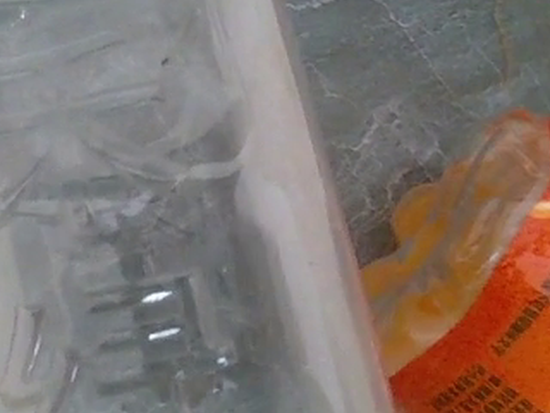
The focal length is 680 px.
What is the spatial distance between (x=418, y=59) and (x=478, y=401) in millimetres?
89

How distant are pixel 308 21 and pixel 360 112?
25mm

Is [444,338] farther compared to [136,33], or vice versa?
[136,33]

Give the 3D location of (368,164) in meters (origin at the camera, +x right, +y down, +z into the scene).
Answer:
(0.021, -0.010, 0.163)

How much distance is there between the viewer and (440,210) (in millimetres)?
125

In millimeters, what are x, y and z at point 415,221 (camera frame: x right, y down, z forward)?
(27, 3, 140)

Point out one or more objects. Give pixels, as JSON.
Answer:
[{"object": "clear bottle", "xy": [128, 269]}]

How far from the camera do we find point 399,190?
0.163m

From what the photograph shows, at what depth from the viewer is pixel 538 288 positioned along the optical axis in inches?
3.90

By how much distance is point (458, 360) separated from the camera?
0.103 meters

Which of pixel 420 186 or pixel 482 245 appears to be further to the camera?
pixel 420 186

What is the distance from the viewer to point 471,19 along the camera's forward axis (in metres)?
0.169

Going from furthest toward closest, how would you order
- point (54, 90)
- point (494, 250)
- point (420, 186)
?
point (420, 186), point (54, 90), point (494, 250)

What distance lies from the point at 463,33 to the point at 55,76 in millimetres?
95

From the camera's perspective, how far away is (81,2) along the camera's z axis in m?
0.142

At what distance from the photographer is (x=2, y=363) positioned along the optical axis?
101mm

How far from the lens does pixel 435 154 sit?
16.5 cm
